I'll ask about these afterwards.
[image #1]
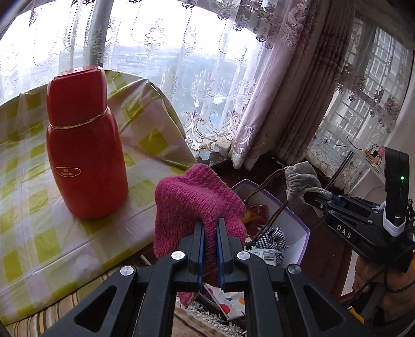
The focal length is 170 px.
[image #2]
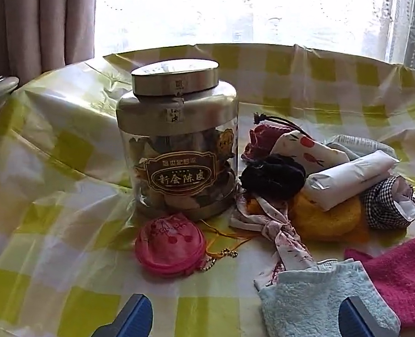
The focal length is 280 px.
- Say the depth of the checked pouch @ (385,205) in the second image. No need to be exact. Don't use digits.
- twenty-six centimetres
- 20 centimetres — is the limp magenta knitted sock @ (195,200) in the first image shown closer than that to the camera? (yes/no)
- yes
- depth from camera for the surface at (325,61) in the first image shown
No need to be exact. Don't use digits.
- ninety-nine centimetres
